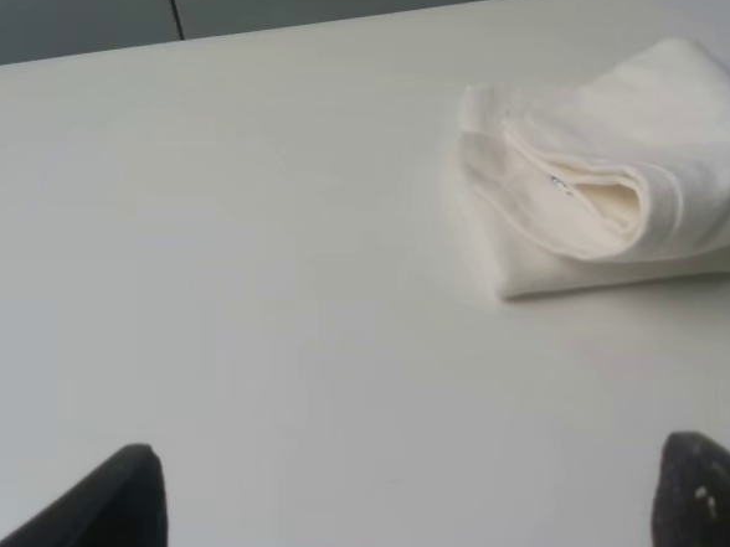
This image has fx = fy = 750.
depth to point (351, 55): 0.641 m
camera range to point (87, 464): 0.409 m
camera-nearest of point (447, 444) and point (695, 507): point (695, 507)
depth reading for point (330, 243): 0.506 m
distance between point (330, 243) and point (695, 507): 0.409 m
estimated 3D distance, point (41, 381) to point (87, 464): 0.064 m
point (554, 328) z-depth: 0.459 m
